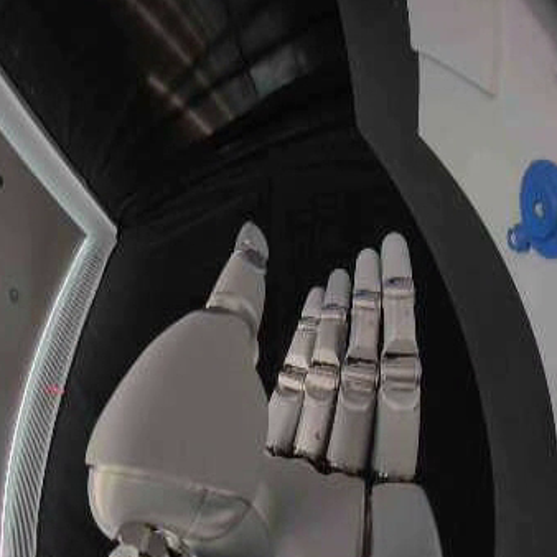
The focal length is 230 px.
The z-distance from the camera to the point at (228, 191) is 1.105m.
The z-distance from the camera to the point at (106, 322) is 0.955m.
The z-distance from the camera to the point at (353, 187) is 0.880m.
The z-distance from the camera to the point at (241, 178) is 1.124m.
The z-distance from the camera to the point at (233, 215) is 1.003m.
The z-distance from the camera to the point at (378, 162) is 0.908m.
